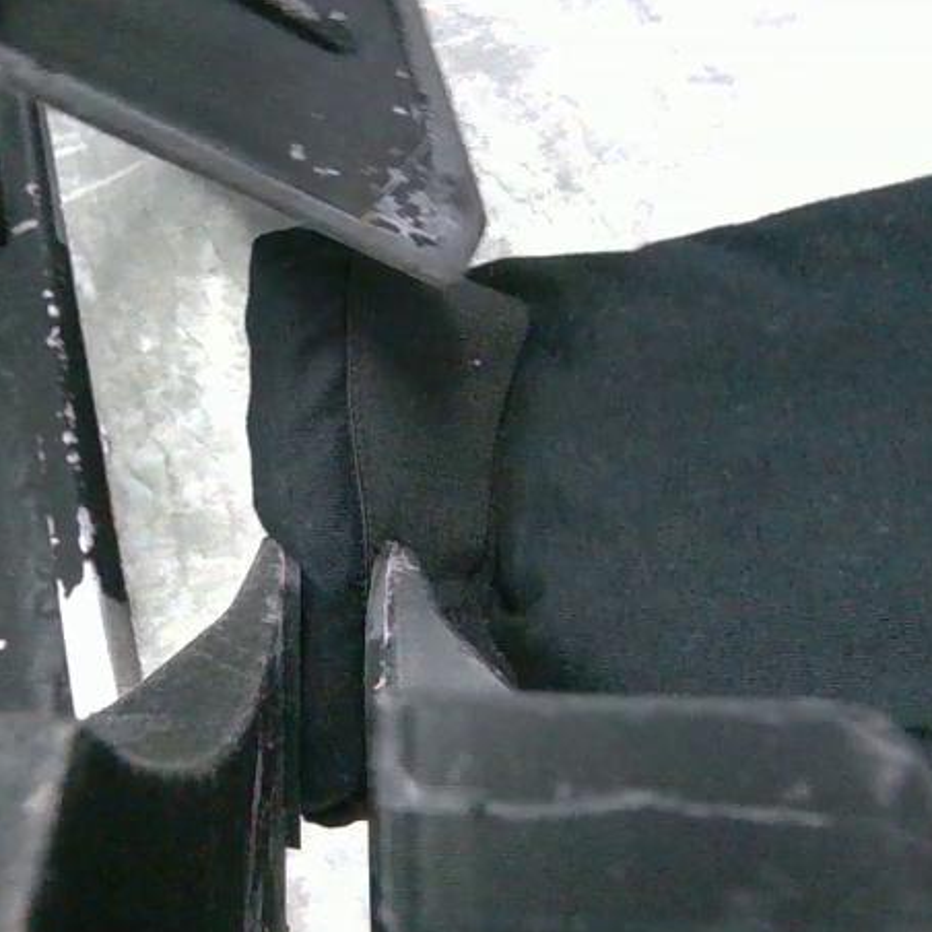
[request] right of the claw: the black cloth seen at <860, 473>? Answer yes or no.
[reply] Yes
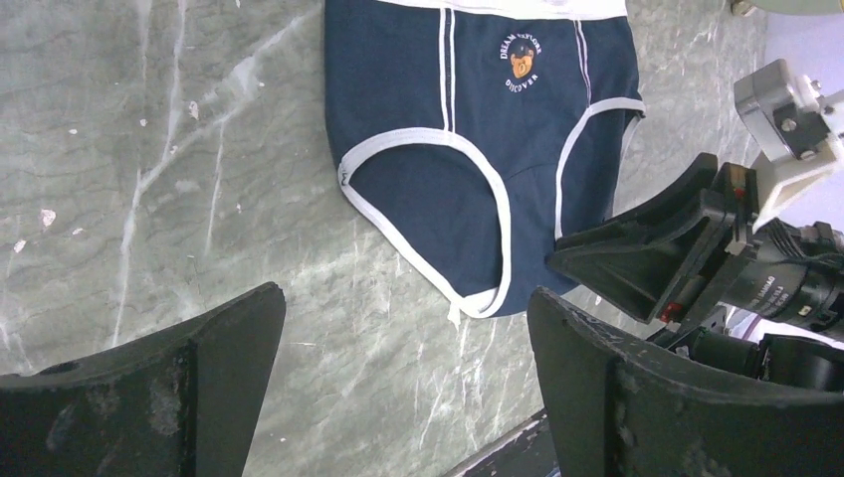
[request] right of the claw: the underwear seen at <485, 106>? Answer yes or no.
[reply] Yes
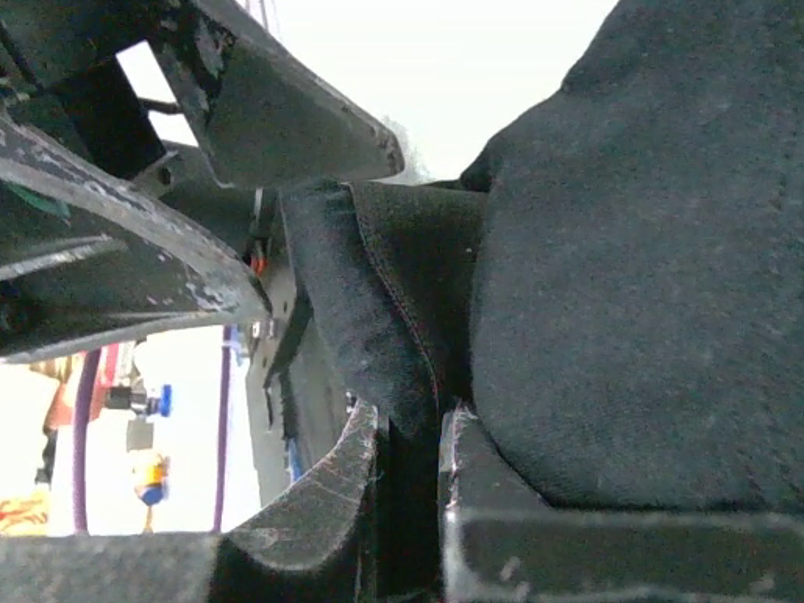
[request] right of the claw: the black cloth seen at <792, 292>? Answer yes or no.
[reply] Yes
